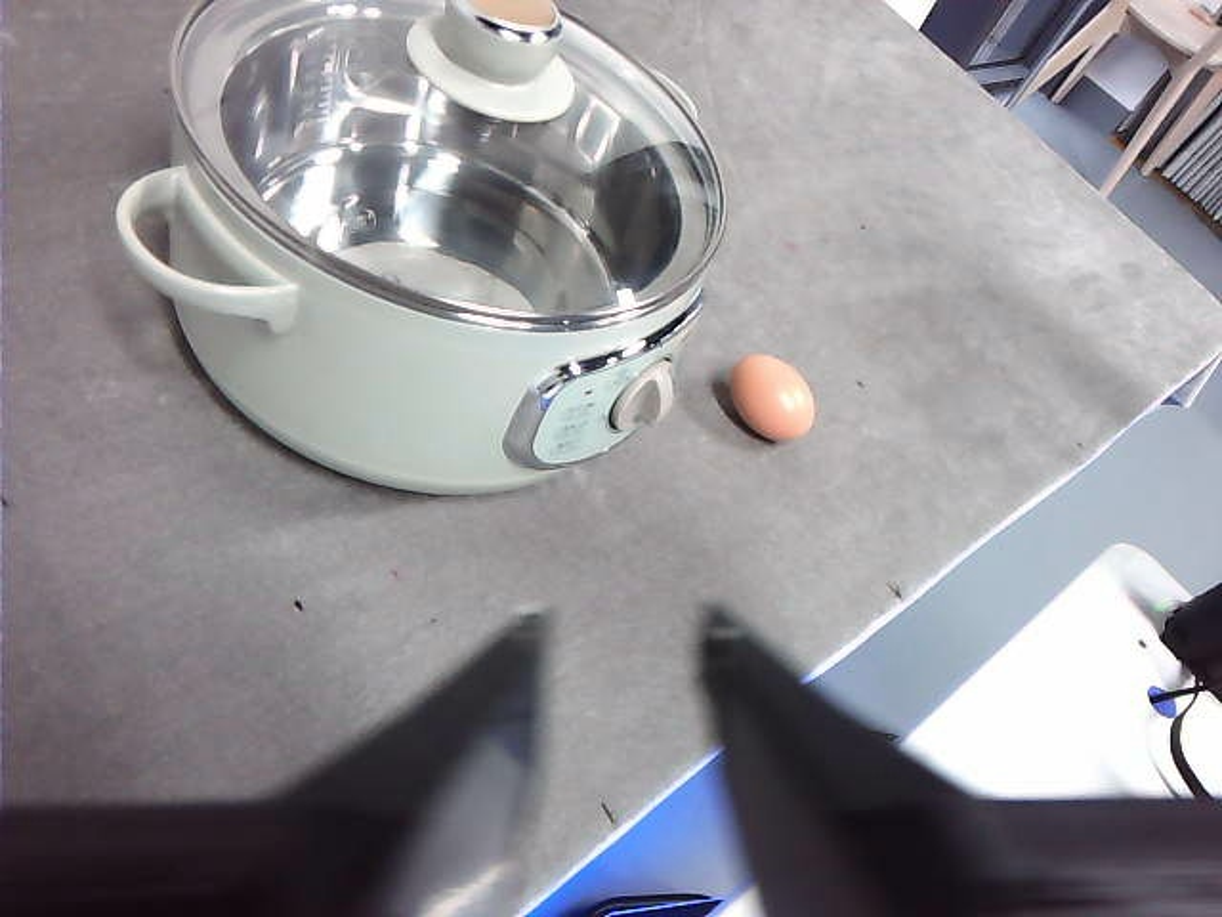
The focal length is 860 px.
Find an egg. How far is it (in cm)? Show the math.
Position in the image: (770, 392)
Endpoints: (746, 358), (798, 436)
Size in pixels = √((798 - 746)² + (436 - 358)²) = 94 px
Physical size ≈ 5.7 cm
Distance = focal length · physical size / size in pixels = 860 · 5.7 / 94 = 52.1 cm
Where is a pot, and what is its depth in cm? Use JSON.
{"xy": [443, 214], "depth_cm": 50.0}
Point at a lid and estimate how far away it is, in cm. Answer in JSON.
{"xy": [468, 157], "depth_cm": 48.2}
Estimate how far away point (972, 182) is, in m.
0.838
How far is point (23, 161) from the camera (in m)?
0.460
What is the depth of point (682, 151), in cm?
44.8
